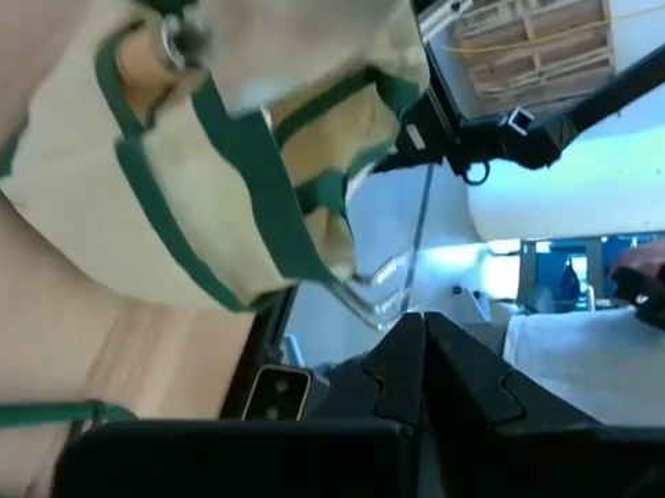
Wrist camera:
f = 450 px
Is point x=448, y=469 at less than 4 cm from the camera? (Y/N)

N

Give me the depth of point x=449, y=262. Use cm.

roughly 290.5 cm

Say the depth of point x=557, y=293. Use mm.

roughly 3310 mm

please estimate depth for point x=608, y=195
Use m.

roughly 2.891 m

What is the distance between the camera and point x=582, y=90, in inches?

roughly 127.7 in

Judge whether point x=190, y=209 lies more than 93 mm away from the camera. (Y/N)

Y

